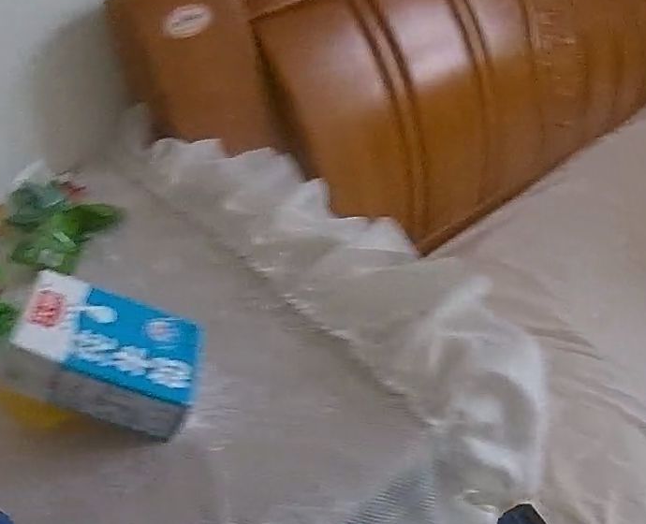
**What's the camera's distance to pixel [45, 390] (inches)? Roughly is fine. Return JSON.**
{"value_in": 11}

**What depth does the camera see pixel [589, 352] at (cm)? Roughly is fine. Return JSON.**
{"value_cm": 74}

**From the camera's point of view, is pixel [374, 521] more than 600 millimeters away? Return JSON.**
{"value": false}

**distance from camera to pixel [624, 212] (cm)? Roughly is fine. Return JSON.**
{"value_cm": 99}

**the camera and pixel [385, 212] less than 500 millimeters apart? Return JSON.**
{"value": false}

